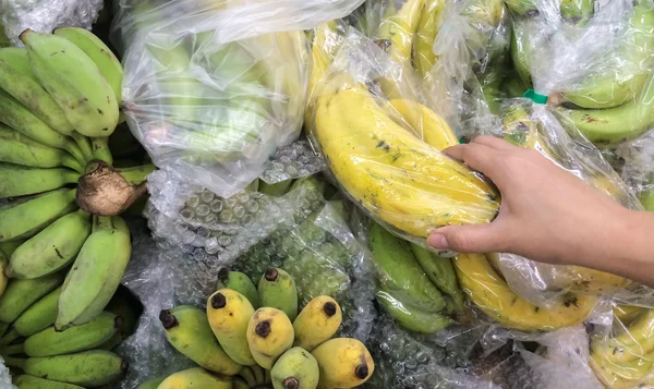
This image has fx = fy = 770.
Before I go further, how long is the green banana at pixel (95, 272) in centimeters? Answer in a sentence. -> It measures roughly 11.0 centimeters.
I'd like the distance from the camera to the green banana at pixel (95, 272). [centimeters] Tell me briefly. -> Around 67.1 centimeters.
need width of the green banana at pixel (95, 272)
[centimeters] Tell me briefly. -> Maybe 4.3 centimeters.
